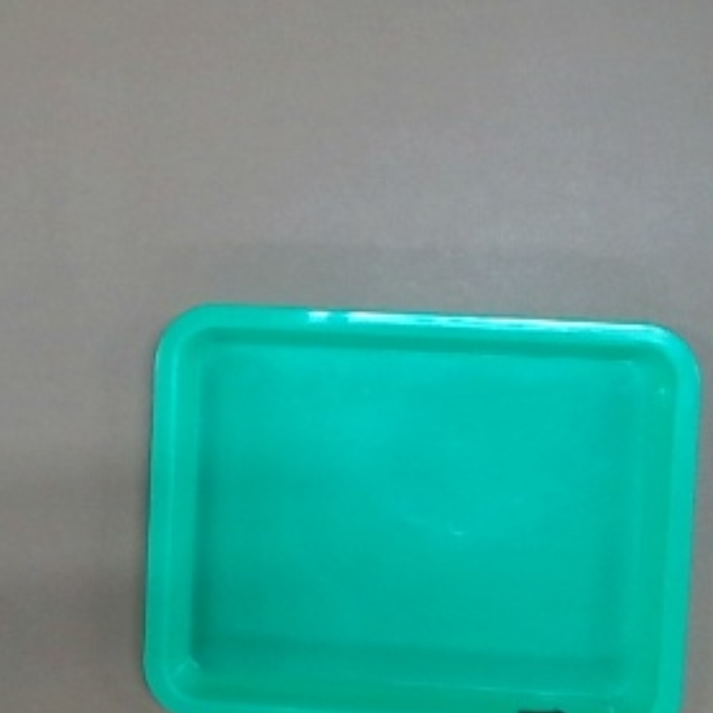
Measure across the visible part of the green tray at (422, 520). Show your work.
Real size ≈ 33.4 cm
Edges: (151, 512), (692, 539)
Apparent size = √((692 - 151)² + (539 - 512)²) = 542 px
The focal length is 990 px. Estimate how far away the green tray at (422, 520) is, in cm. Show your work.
Depth = focal length · real size / apparent size = 990 · 33.4 / 542 = 61.0 cm
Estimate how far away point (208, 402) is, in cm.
64.2
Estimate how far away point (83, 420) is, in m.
0.648
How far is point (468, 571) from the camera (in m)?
0.633
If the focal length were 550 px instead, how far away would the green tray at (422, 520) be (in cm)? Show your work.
Depth = focal length · real size / apparent size = 550 · 33.4 / 542 = 33.9 cm
